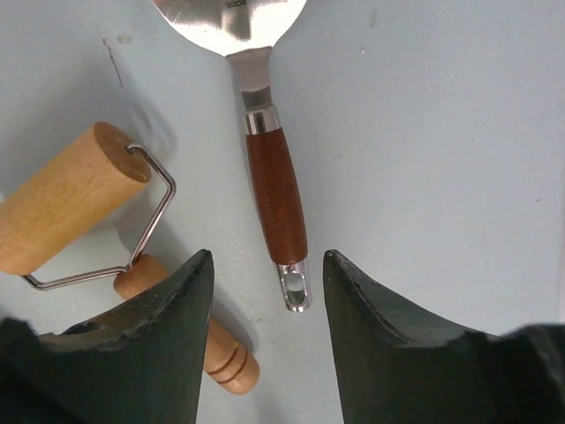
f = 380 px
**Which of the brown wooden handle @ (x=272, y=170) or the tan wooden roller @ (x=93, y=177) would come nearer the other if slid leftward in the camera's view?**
the brown wooden handle

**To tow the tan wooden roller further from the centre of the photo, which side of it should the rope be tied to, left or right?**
left

